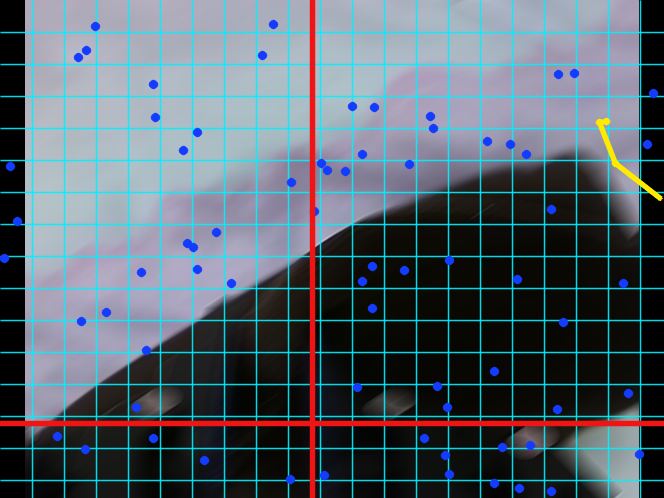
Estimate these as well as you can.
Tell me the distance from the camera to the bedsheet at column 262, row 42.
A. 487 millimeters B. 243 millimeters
B.
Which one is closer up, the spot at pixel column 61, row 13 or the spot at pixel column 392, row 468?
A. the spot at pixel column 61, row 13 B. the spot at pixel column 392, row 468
B.
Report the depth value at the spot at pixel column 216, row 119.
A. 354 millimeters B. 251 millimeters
B.
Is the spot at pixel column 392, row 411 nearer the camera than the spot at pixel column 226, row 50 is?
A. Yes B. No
A.
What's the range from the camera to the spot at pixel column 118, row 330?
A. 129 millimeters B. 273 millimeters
B.
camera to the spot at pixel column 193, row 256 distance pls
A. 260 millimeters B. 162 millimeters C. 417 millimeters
A.
